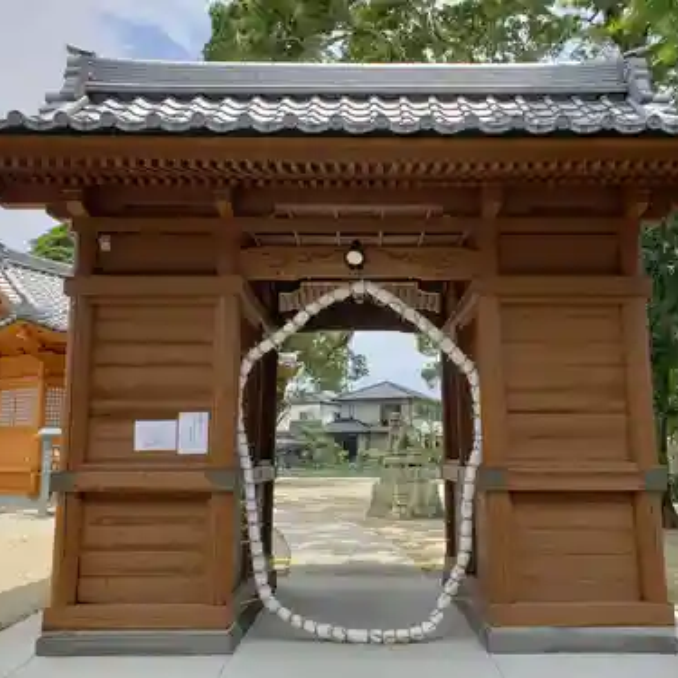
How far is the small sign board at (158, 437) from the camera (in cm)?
457.0
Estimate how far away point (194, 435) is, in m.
4.56
